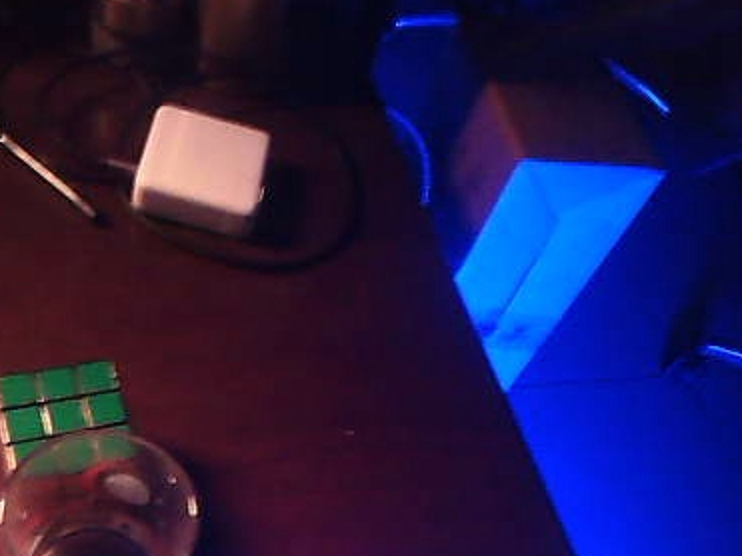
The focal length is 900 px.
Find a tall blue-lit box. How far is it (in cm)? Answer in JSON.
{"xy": [553, 175], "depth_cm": 65.5}
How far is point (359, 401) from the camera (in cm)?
53.7
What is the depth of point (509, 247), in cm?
71.3
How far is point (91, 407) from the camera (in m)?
0.430
